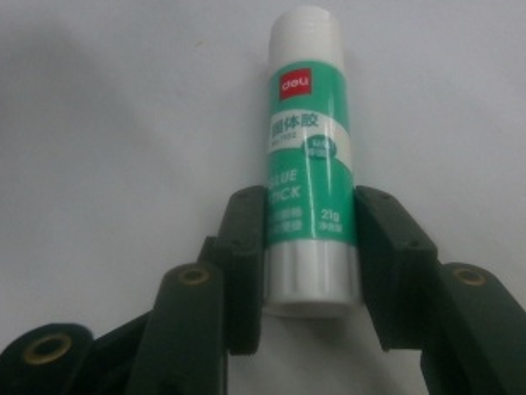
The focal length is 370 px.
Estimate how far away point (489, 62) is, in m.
0.145
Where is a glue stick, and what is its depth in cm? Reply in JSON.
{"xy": [312, 263], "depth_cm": 7.2}
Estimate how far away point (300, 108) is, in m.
0.089
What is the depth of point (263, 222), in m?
0.077
